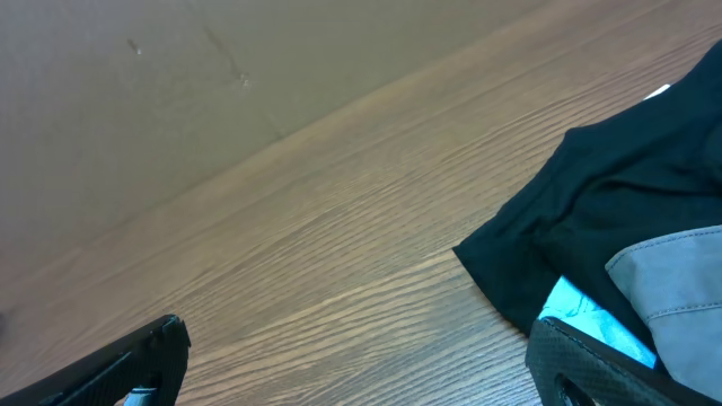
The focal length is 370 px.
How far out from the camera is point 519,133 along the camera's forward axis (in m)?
0.37

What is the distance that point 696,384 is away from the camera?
15.3 cm

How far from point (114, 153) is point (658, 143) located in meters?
0.70

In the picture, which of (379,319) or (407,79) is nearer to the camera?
(379,319)

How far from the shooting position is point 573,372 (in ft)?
0.25

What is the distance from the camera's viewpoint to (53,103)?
0.54 m

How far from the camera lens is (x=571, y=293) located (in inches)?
8.52

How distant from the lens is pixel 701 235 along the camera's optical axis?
181mm

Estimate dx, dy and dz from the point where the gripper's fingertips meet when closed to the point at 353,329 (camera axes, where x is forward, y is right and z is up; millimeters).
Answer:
(193, -3, -66)

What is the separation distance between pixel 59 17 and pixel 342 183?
436mm

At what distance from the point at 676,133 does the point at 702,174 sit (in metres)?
0.06

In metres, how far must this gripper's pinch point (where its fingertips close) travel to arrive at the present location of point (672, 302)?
0.17

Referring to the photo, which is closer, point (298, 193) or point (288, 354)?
point (288, 354)

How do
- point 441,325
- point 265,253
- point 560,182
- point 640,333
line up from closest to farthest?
point 640,333 < point 441,325 < point 560,182 < point 265,253

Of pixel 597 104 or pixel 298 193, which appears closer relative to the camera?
pixel 597 104

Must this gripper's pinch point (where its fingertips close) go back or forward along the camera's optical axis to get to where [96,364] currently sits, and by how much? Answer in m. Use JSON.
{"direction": "back", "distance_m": 0.030}

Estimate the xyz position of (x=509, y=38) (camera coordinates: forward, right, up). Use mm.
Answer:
(530, 221, 237)

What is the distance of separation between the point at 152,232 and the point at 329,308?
0.41 m

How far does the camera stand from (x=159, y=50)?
1.705 ft

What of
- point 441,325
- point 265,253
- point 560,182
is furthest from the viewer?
point 265,253

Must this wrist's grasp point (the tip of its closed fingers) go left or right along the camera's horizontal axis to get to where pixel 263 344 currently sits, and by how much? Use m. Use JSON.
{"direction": "left", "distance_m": 0.082}

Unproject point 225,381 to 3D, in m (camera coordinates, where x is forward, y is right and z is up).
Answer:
(0.306, -0.112, -0.152)

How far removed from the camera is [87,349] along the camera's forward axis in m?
0.43

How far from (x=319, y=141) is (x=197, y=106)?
0.668ft

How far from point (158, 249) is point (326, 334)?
36.1 centimetres

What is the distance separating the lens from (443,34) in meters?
0.57

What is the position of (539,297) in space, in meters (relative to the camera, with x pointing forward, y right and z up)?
(0.224, 0.112, -0.059)
